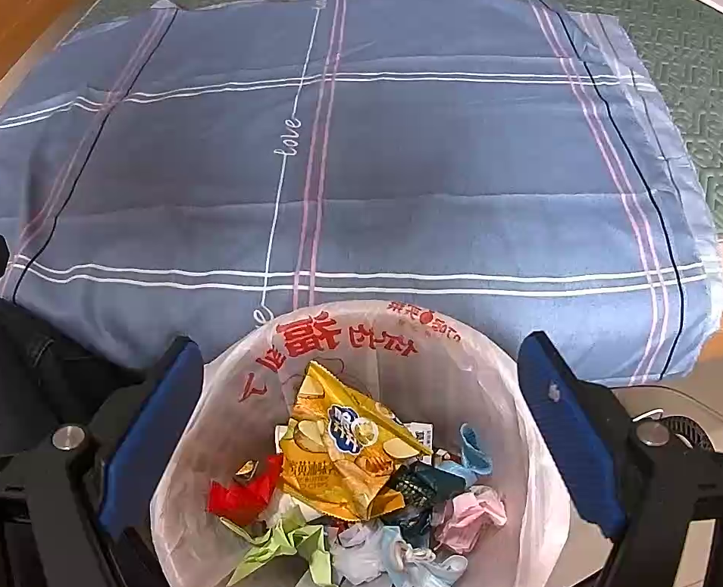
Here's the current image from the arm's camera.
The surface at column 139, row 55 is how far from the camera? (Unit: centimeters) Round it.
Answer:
66 cm
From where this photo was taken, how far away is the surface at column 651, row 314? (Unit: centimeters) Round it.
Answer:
39 cm
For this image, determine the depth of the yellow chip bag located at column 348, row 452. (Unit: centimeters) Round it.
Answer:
34 cm
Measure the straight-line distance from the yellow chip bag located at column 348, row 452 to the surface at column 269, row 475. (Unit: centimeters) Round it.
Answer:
8 cm
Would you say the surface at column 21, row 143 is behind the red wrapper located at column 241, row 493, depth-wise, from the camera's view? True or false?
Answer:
true
